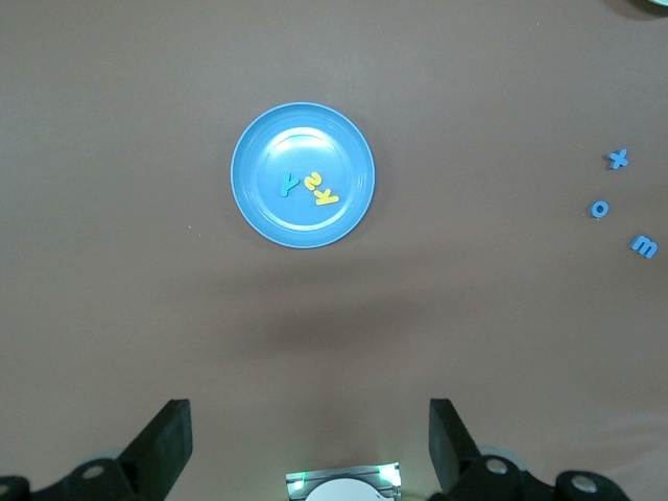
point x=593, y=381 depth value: 66.3 cm
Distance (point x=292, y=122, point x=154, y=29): 21.7 cm
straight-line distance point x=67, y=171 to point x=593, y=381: 87.5 cm
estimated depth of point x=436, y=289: 62.1 cm
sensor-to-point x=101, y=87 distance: 54.4 cm
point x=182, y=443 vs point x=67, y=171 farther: point x=67, y=171
